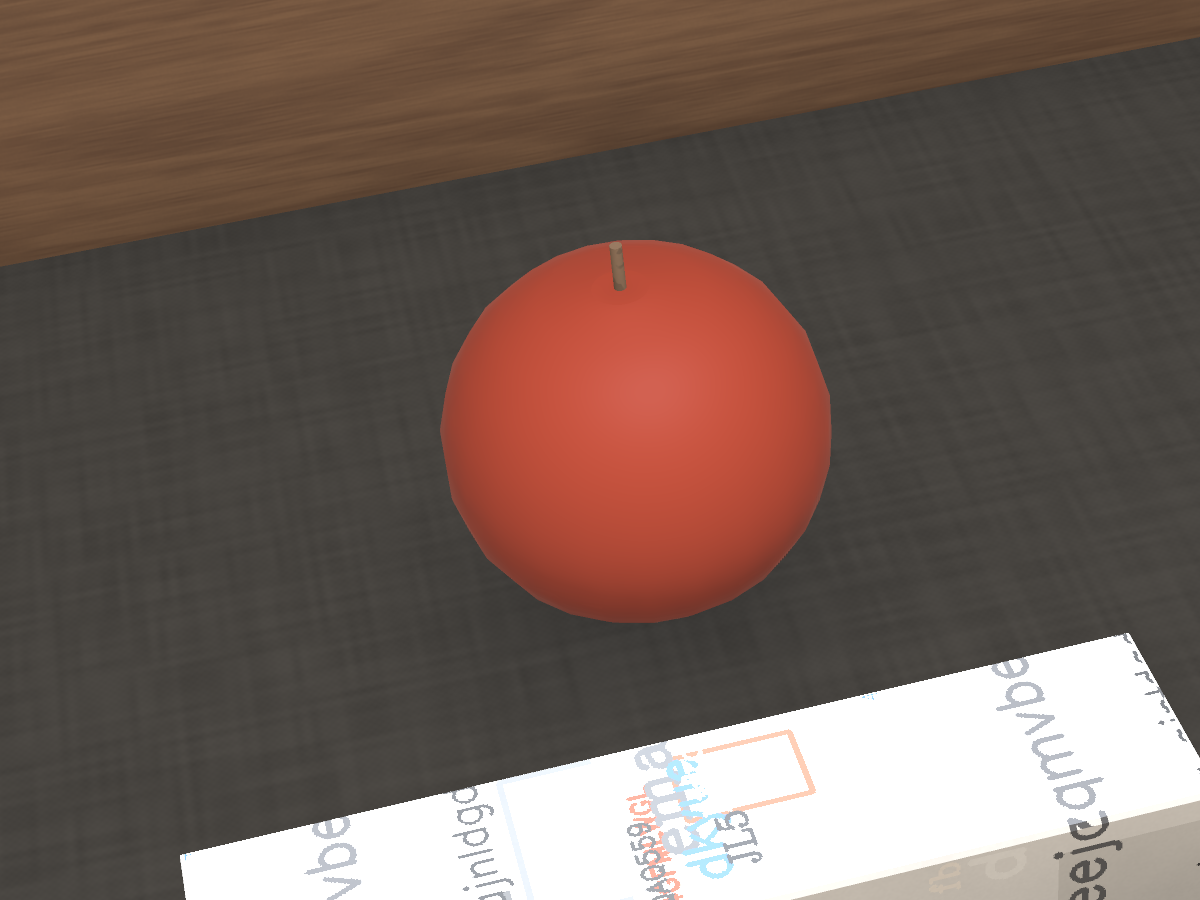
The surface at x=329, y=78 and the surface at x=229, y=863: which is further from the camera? surface at x=329, y=78
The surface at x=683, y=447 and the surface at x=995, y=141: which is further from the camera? surface at x=995, y=141
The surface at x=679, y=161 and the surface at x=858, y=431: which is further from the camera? surface at x=679, y=161
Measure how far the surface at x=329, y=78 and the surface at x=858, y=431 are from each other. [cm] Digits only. 17.3
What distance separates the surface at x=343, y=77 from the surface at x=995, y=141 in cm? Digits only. 16.8
